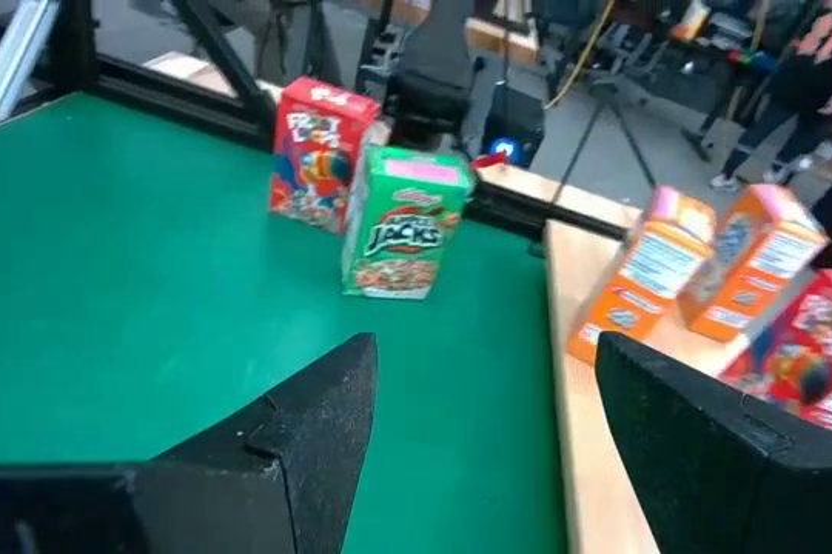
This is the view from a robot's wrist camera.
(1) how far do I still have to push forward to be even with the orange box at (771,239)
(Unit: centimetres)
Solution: 27.7cm
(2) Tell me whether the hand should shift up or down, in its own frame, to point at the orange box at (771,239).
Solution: down
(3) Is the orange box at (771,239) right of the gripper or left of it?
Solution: right
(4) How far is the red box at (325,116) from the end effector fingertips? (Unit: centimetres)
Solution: 35.6cm
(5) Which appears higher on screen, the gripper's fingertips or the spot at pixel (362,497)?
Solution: the gripper's fingertips
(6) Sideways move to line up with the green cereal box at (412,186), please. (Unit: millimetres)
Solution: 38mm left
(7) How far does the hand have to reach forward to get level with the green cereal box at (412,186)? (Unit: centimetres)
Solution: 26.2cm
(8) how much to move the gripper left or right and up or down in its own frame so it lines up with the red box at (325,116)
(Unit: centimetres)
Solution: 11.3cm left; 3.3cm up
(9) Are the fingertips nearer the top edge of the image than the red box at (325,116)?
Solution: no
